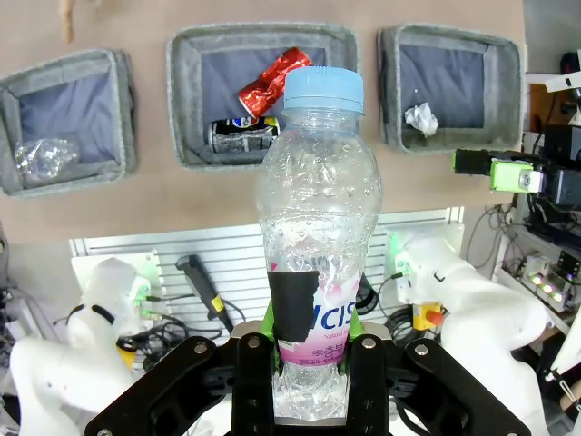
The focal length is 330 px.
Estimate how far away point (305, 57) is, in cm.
46.3
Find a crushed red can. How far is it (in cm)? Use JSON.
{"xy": [260, 94], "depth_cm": 47.5}
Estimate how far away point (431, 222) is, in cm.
83.1
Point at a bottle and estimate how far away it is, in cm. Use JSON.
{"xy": [320, 195], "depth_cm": 10.3}
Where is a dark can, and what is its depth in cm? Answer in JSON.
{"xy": [234, 135], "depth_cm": 49.5}
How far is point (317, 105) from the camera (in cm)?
10.9
